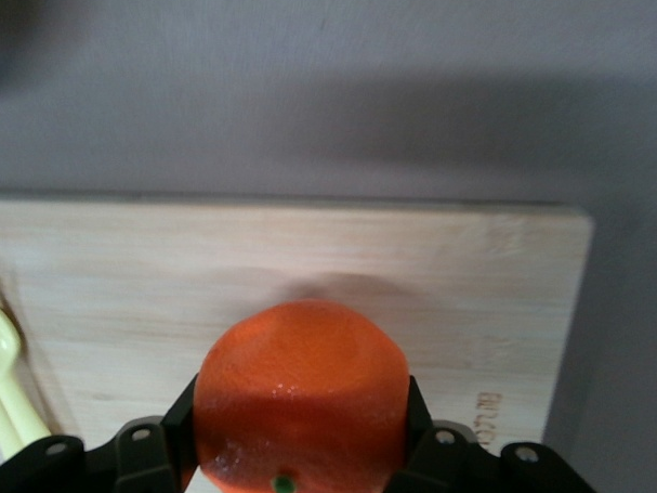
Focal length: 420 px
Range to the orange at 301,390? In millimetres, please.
I'd estimate 121 millimetres.
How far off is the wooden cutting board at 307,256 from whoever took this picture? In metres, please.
The camera is 0.17 metres from the wooden cutting board at 307,256.
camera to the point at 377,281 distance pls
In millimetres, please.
About 174 millimetres from the camera.
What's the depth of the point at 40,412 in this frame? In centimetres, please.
The point at 40,412 sits about 23 centimetres away.
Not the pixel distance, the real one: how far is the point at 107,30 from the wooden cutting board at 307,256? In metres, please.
Just about 0.12 metres.
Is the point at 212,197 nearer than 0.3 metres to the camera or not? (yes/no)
Yes
